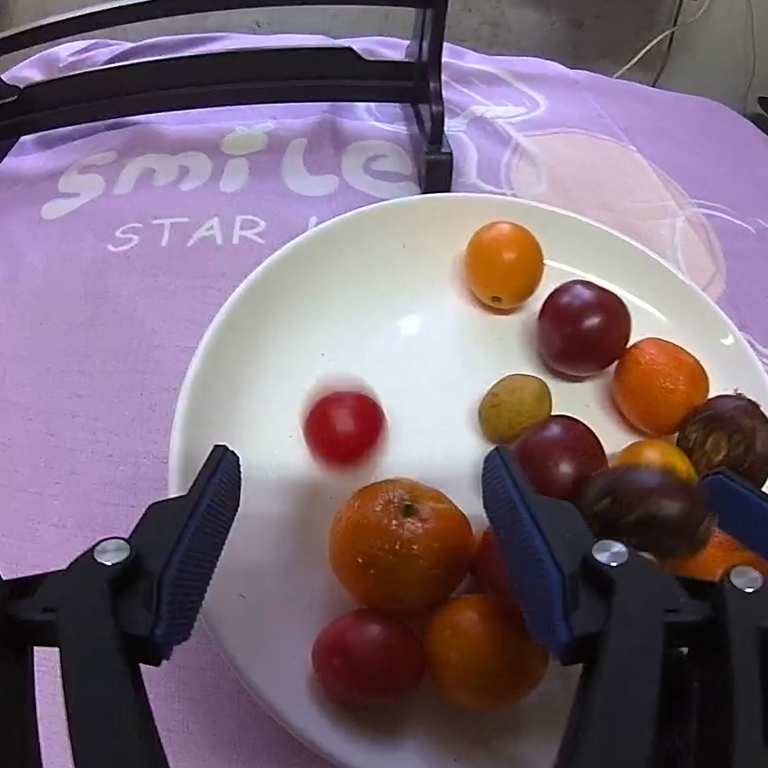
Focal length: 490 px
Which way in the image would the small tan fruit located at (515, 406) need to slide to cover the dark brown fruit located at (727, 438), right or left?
Right.
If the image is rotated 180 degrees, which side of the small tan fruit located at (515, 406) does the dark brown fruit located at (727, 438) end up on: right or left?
Left.
